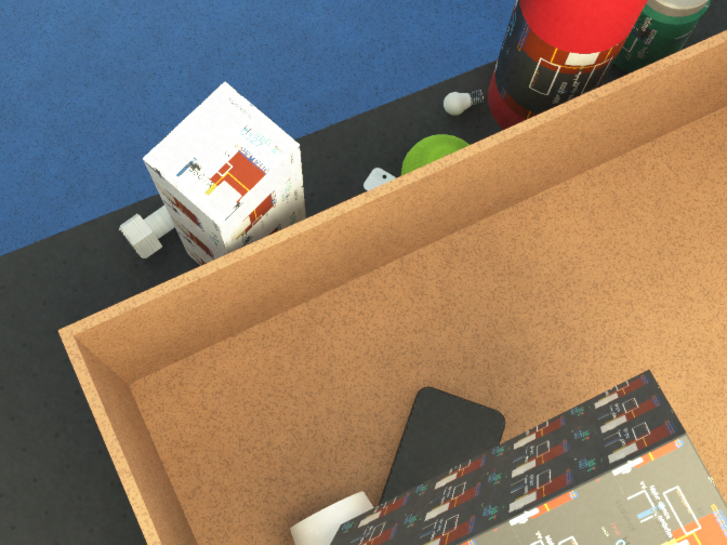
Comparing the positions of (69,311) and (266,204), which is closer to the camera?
(266,204)

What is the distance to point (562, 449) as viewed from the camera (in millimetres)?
540

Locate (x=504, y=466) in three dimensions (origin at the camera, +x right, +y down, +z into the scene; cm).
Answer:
(8.3, 11.4, 56.9)

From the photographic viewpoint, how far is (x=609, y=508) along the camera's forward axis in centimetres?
46.5

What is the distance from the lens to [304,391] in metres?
0.770

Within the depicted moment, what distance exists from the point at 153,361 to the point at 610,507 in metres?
0.396

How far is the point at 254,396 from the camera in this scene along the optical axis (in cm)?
76.8

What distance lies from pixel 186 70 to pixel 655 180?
37.59 inches

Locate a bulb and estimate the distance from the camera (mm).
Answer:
[461,102], 831 mm

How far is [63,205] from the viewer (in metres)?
1.506

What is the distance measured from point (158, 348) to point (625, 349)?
1.219ft

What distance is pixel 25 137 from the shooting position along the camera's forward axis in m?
1.538

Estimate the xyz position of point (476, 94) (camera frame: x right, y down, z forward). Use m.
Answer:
(0.098, -0.154, 0.837)

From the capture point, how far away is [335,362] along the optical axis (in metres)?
0.777

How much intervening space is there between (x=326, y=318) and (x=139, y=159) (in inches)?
33.04

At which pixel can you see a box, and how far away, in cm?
[227, 176], 61.4 cm

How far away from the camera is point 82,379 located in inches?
23.64

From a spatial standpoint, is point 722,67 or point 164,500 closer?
point 164,500
